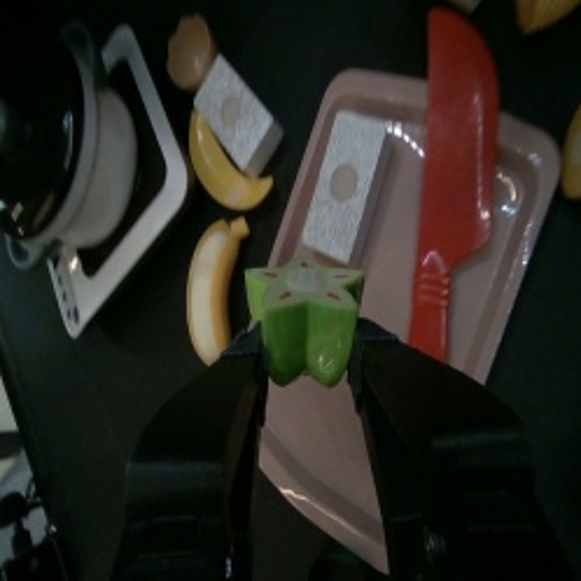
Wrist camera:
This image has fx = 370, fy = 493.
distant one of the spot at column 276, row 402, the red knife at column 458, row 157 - The spot at column 276, row 402
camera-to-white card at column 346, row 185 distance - 23.8 cm
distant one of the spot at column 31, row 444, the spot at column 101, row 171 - The spot at column 31, row 444
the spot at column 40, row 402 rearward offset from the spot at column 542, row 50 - 17.7 cm
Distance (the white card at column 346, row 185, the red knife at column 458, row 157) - 6.8 cm
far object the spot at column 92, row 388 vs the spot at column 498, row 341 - The spot at column 92, row 388
